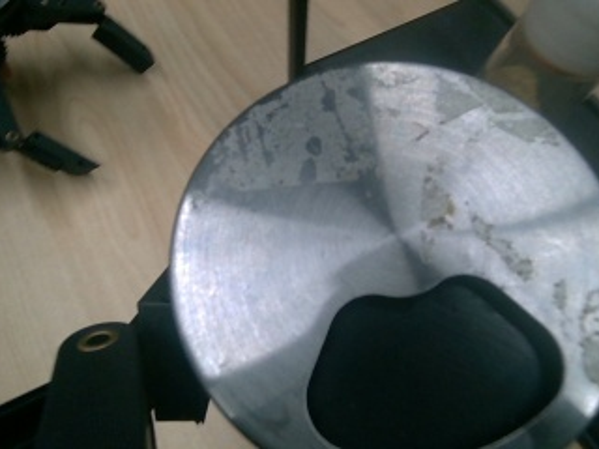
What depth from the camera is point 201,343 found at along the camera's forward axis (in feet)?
0.219

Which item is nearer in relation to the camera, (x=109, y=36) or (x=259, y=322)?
(x=259, y=322)

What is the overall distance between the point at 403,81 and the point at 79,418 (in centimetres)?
7.6

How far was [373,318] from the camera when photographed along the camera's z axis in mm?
67

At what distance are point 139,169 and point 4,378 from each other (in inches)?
5.38

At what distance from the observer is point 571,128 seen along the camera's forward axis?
298 millimetres

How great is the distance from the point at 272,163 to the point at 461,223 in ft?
0.115

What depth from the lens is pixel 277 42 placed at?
31.7cm

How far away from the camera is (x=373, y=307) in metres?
0.067

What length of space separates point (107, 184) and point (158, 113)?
0.201 feet

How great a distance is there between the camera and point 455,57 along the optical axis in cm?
31.5

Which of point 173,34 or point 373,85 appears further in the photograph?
point 173,34

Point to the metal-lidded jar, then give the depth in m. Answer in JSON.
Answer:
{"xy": [401, 253], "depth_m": 0.069}

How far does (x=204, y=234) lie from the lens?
0.235ft

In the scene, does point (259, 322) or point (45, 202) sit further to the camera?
point (45, 202)

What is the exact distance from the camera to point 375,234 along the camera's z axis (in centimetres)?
7.0

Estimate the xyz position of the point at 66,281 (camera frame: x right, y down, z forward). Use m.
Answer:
(-0.134, 0.033, 0.238)

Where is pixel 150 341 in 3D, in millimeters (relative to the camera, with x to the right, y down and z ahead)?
(-27, 21, 75)
